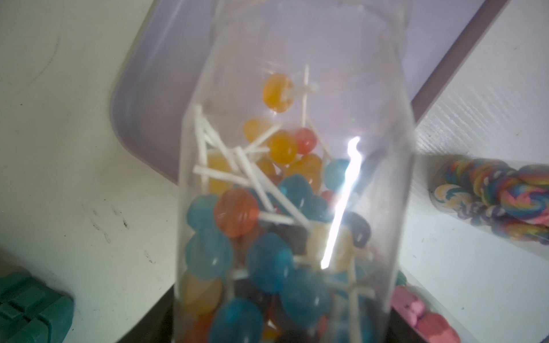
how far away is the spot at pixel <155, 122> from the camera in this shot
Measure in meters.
0.17m
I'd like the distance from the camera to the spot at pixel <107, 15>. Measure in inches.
6in
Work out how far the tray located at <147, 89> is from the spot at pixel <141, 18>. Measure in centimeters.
5cm
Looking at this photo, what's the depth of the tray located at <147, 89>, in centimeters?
17cm
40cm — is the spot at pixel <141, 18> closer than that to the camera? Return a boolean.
True
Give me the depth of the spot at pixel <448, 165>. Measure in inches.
7in
